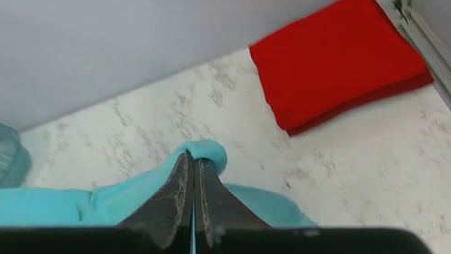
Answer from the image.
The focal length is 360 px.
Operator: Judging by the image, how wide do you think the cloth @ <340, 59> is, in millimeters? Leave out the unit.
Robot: 243
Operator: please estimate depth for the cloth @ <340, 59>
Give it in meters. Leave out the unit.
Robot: 0.59
